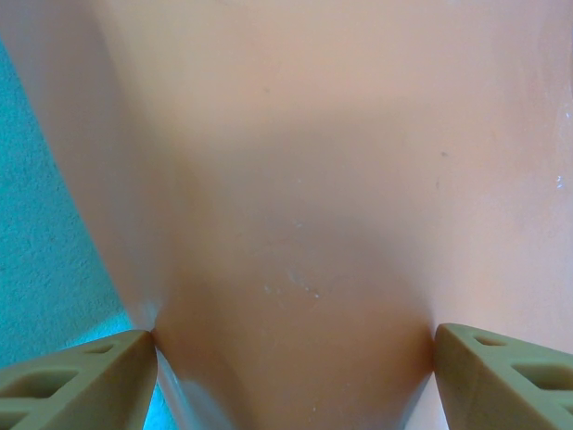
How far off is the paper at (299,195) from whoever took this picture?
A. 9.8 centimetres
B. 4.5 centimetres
A
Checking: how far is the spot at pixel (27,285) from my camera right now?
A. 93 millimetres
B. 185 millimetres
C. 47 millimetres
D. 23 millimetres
A
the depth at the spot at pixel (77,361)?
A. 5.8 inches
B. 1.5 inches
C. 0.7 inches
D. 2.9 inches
D
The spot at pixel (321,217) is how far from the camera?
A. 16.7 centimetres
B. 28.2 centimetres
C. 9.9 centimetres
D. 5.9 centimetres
C
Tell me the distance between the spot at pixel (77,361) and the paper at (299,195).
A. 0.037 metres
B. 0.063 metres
B
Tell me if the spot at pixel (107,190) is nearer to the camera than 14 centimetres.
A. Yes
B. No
A
